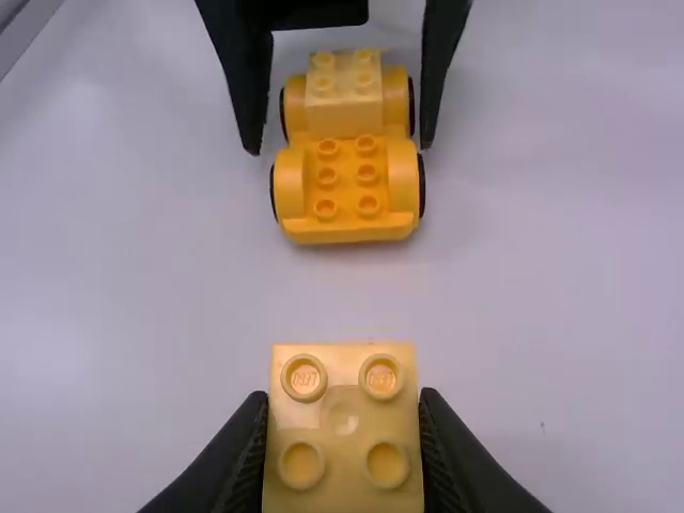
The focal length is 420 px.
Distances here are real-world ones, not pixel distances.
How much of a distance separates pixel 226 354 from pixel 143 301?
4.6 cm

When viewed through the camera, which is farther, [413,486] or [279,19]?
[279,19]

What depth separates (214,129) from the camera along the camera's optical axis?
0.732ft

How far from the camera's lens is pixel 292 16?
206 mm

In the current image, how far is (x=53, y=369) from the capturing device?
16.2 centimetres

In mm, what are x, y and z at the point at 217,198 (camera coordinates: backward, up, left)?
(-199, 30, 60)

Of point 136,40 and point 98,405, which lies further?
point 136,40

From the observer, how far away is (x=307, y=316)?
0.16 meters

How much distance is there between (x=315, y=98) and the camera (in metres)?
0.17

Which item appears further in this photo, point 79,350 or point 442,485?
point 79,350

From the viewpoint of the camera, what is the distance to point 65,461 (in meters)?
0.14

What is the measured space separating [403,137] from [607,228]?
0.299ft

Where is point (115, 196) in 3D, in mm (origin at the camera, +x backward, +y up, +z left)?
(-207, 32, 113)

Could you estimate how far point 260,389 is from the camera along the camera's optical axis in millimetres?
150

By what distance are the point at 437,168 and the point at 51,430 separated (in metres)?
0.19

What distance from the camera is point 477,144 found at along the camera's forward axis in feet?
0.65

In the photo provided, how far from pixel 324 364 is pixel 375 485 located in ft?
0.08
